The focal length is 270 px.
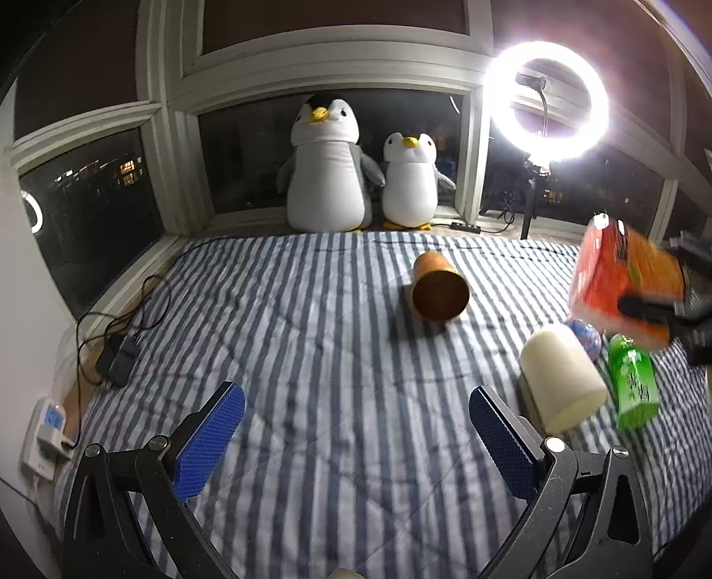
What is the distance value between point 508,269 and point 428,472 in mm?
383

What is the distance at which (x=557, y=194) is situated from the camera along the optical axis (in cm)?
58.9

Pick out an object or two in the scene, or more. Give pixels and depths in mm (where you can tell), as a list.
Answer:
- striped bedspread [311,312]: 363 mm
- cream cylinder [561,378]: 194 mm
- brown paper cup [438,287]: 328 mm
- charger [116,356]
- blue ball [587,336]: 240 mm
- ring light [547,103]

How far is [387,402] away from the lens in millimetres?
257

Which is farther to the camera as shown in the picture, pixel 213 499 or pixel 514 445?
pixel 213 499

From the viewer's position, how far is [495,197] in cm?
59.6

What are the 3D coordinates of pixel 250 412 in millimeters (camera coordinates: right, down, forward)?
(-107, 110, 246)

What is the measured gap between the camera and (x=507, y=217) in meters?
0.58

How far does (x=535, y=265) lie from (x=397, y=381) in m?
0.39

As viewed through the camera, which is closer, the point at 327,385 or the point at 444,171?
the point at 327,385

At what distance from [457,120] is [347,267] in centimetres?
44.9

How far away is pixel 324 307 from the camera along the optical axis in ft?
1.21

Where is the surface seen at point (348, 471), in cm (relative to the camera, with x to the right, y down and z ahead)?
(-0.8, 14.4, 20.2)

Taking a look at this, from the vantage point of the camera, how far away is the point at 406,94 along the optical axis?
0.48 m

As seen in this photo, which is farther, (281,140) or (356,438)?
(281,140)

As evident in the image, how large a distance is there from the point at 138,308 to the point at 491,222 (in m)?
0.79

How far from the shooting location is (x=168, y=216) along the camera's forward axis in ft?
1.86

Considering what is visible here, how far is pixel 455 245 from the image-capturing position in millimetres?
499
